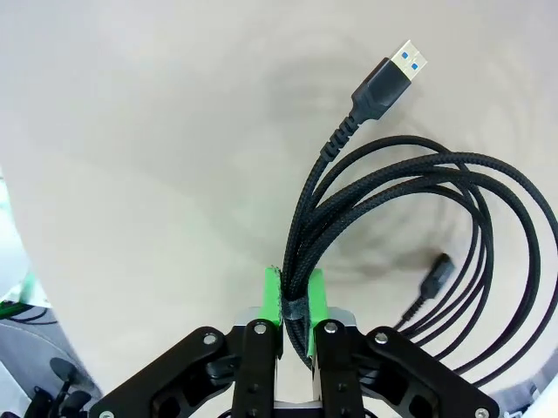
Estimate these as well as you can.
**I'd like the distance from the camera to the point at (x=309, y=205).
Options: 13.9 cm | 27.0 cm | 7.1 cm**
13.9 cm

**i need the depth for the point at (x=56, y=397)
Options: 101.4 cm | 192.1 cm | 53.5 cm | 363.9 cm**
192.1 cm

**depth check: the point at (x=272, y=81) vs the point at (x=232, y=246), which is farther
Options: the point at (x=232, y=246) | the point at (x=272, y=81)**
the point at (x=232, y=246)

**Estimate the camera's range to the point at (x=493, y=151).
Options: 76.3 cm | 36.4 cm | 8.3 cm | 17.3 cm**
17.3 cm

